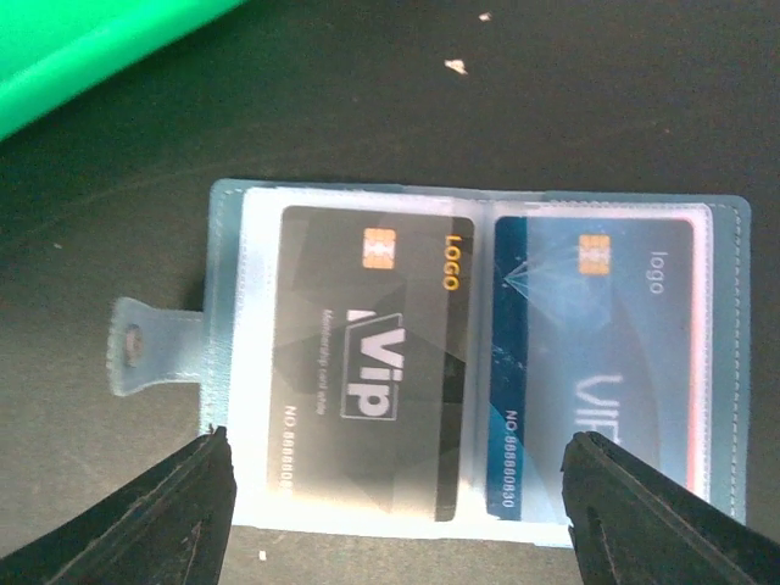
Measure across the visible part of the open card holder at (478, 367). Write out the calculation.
Physical size: about 16.7 cm
Edges: (108, 353), (749, 374)
Size in the image = sqrt((749 - 108)^2 + (374 - 353)^2) = 641 px
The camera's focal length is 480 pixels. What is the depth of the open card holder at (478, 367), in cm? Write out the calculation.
Distance from the camera = focal length * physical size / size in the image = 480 * 16.7 / 641 = 12.5 cm
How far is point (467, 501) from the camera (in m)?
0.132
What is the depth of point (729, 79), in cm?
14.4
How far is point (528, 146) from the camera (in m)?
0.145
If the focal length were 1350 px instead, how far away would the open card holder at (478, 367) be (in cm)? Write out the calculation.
Distance from the camera = focal length * physical size / size in the image = 1350 * 16.7 / 641 = 35.2 cm
